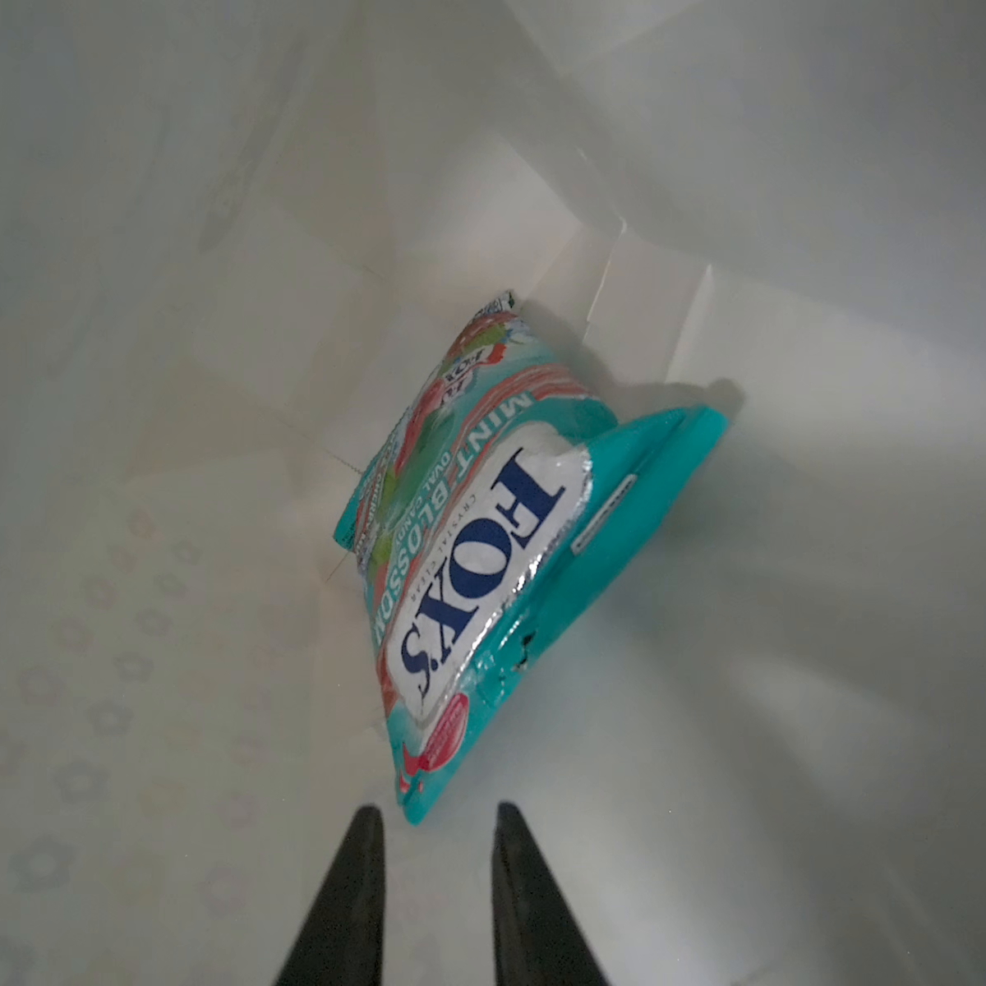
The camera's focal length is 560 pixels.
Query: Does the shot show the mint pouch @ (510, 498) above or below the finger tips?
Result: above
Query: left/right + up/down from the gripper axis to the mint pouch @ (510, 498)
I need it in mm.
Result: right: 24 mm, up: 25 mm
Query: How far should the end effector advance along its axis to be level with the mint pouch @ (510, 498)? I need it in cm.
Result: approx. 7 cm
